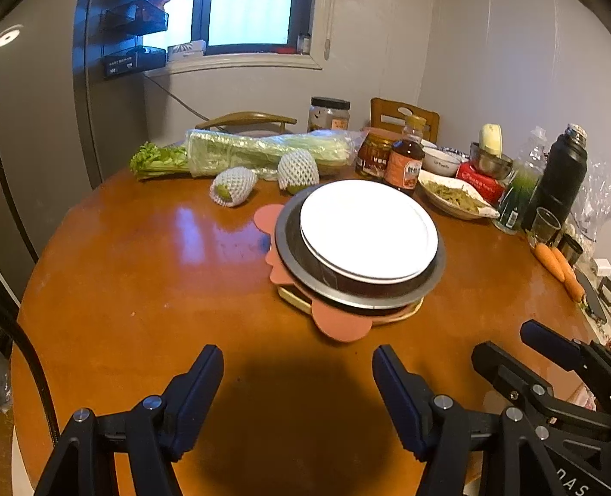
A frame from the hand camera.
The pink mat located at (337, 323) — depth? 0.182m
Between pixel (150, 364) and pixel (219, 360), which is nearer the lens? pixel (219, 360)
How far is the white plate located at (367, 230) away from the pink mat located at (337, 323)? 0.073m
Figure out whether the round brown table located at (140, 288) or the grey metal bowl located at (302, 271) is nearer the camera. the grey metal bowl
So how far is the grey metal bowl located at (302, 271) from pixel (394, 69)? 1.584m
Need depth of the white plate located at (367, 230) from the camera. 0.197m
